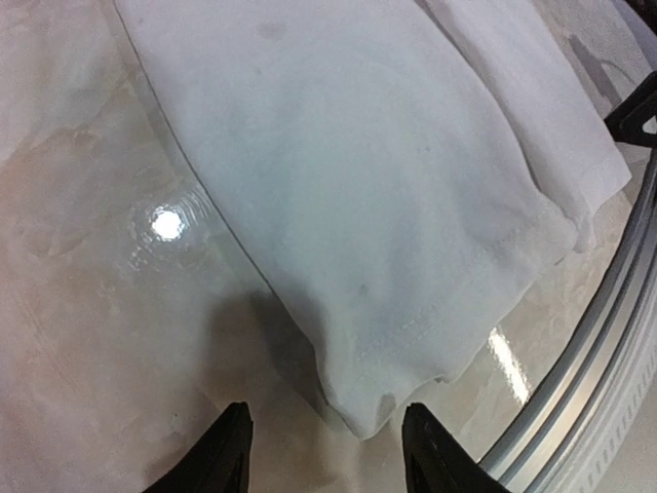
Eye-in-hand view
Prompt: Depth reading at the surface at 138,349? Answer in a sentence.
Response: The depth of the surface at 138,349 is 9.6 centimeters.

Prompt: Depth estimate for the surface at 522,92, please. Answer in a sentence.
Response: By my estimate, the surface at 522,92 is 16.3 centimeters from the camera.

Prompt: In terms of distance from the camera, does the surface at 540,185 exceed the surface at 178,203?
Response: yes

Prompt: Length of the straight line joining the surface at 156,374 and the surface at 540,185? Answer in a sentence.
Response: A straight line from the surface at 156,374 to the surface at 540,185 would be 18.4 centimeters long.

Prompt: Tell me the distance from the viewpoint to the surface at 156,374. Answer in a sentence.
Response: In this image, the depth of the surface at 156,374 is roughly 9.6 centimeters.

